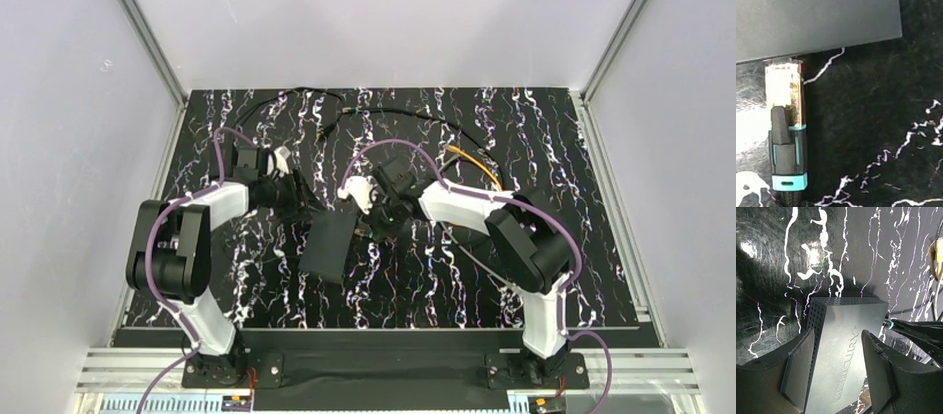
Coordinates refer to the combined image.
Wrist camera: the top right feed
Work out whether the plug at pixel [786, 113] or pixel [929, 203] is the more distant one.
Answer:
Pixel [929, 203].
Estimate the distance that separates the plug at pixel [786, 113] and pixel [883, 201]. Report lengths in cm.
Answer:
About 5.3 cm.
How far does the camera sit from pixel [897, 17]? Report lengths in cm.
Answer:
About 12.0 cm.
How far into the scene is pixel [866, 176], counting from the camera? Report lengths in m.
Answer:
About 0.149 m.
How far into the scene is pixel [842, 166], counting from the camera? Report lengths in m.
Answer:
About 0.149 m.
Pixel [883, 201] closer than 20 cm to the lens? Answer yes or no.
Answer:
Yes.
